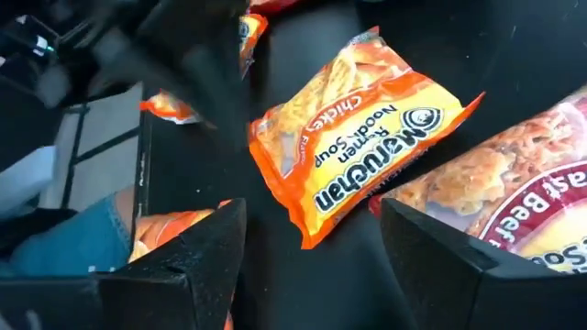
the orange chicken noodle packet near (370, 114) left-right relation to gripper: right
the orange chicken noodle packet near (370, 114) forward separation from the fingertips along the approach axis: 10.0 centimetres
